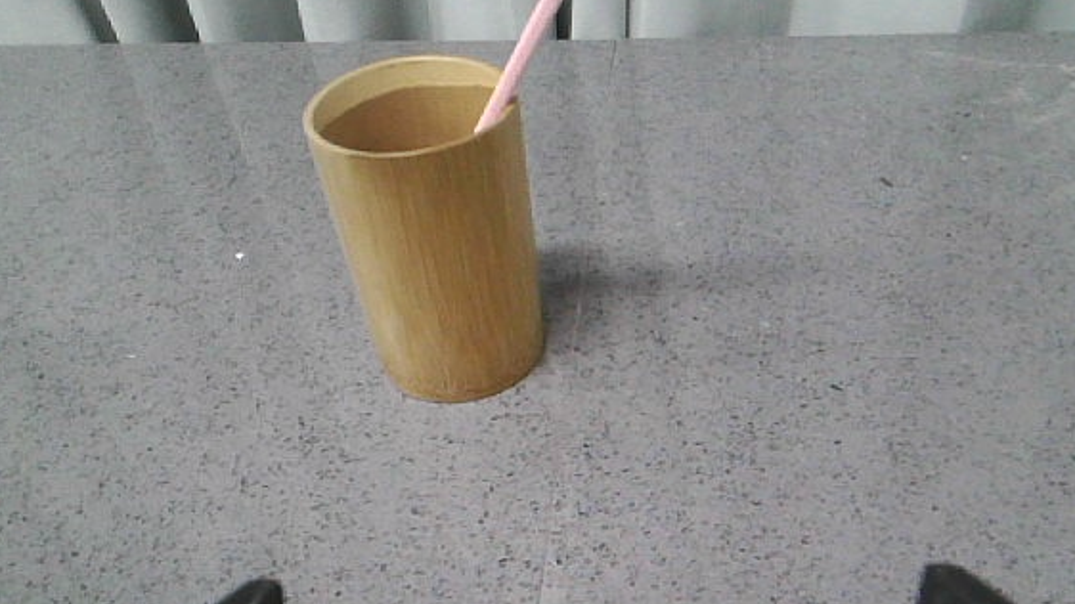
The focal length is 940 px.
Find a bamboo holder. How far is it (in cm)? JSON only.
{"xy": [427, 197], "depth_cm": 34.9}
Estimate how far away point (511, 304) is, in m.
0.402
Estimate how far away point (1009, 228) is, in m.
0.506
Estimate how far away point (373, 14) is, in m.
0.707
